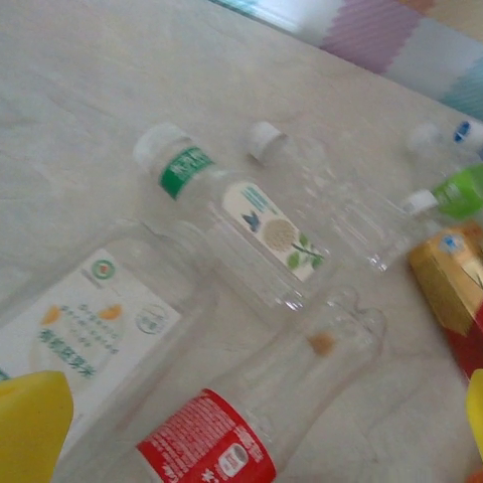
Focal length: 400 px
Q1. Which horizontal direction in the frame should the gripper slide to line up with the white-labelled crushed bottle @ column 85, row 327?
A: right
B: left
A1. B

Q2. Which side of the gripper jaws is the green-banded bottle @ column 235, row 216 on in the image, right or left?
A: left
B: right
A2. A

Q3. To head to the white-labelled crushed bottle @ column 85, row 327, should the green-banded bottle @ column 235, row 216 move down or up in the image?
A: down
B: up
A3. A

